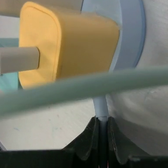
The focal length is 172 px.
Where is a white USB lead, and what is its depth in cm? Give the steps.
Position in the image: (15, 59)
Endpoints: (0, 48), (1, 73)
Size in pixels = √((1 - 0)² + (73 - 48)²) = 25 px
Real size ≈ 1.4 cm
Depth = focal length × real size / size in pixels = 172 × 1.4 / 25 = 9.6 cm
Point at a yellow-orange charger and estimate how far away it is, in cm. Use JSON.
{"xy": [71, 43], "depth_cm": 9.5}
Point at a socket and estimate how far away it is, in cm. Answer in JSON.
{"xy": [131, 32], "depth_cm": 11.6}
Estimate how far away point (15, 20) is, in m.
0.201
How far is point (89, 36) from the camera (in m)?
0.101
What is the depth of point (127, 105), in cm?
13.8
